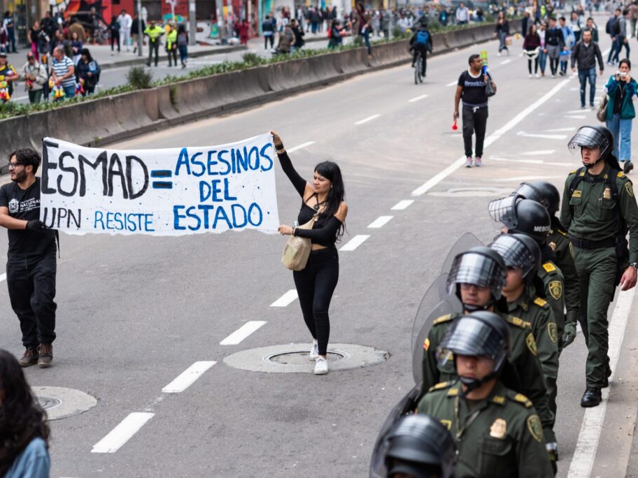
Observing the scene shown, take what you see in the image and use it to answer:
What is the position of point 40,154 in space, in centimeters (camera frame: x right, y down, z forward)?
(-480, -147, 2182)

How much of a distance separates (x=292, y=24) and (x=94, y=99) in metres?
24.6

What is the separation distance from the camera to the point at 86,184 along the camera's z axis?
10.9 metres

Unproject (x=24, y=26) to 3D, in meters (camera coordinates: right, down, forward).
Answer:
(-13.02, -9.43, 55.99)

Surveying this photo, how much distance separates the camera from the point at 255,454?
25.9ft

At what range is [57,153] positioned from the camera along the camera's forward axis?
10841 millimetres

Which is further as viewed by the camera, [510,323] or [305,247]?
[305,247]

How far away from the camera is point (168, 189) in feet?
35.9

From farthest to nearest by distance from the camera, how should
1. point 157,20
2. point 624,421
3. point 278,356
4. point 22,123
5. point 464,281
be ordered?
point 157,20 > point 22,123 > point 278,356 > point 624,421 > point 464,281

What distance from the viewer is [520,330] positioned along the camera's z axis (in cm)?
564

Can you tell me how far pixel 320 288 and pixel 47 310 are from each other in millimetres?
2168

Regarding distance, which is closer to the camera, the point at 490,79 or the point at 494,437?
the point at 494,437

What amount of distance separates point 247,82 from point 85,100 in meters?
8.91

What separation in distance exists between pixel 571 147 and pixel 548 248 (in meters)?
1.62

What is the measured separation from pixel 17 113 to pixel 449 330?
18.0 metres

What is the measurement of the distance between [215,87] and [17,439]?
2637 cm

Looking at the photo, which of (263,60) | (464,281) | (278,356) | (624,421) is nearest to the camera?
(464,281)

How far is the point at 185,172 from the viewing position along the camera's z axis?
11.0 meters

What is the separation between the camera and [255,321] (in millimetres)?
11261

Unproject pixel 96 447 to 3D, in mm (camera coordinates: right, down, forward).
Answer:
(-1406, 1322, 8012)

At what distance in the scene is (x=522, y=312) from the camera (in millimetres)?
6137

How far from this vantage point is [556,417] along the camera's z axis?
27.9ft

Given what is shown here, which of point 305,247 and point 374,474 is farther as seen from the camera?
point 305,247
